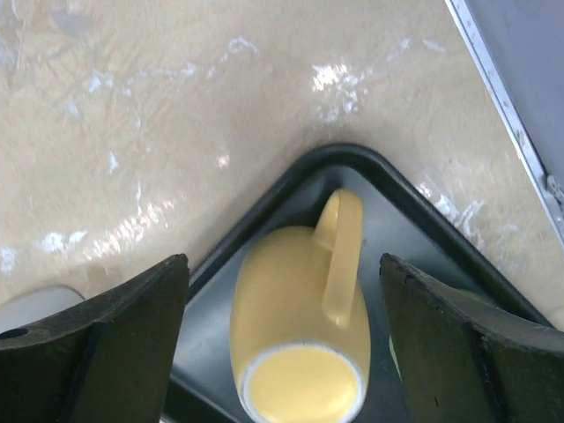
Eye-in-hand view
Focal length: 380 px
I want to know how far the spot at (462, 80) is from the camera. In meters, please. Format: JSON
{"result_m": 0.224}

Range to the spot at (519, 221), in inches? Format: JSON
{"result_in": 9.9}

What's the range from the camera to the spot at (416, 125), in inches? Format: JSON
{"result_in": 9.2}

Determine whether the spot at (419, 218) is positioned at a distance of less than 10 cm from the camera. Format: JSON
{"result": false}

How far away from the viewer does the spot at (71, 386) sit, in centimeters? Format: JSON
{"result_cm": 7.5}

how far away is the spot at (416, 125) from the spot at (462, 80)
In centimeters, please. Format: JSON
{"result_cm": 3.6}

